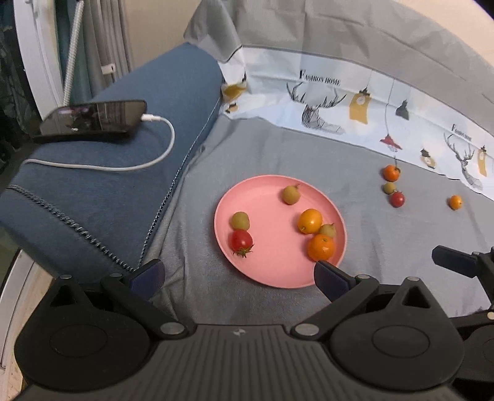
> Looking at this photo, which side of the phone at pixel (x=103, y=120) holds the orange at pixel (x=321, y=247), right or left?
right
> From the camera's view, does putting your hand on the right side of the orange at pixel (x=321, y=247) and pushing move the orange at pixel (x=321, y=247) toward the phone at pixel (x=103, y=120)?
yes
